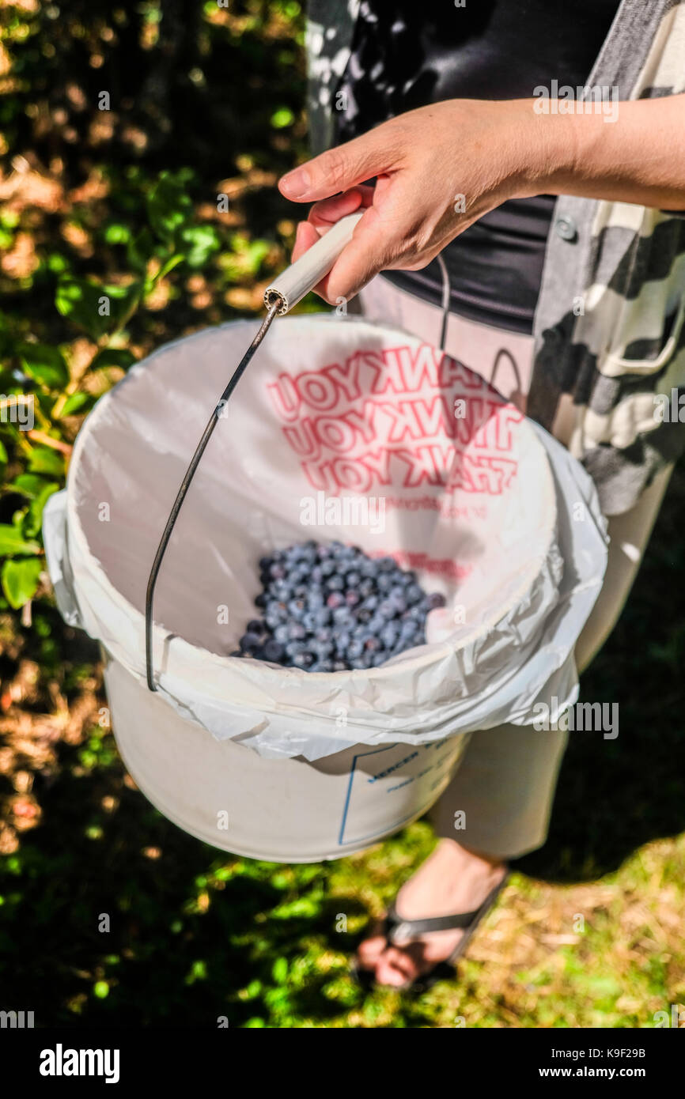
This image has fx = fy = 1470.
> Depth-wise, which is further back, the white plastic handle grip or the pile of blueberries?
pile of blueberries
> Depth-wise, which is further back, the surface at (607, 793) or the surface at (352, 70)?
surface at (607, 793)
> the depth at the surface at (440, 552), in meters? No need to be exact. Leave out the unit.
1.2
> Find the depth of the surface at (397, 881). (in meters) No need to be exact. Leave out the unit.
1.4
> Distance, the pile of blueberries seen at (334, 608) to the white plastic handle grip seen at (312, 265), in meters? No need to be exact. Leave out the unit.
0.4
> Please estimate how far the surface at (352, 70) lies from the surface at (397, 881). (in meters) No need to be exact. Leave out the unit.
0.7
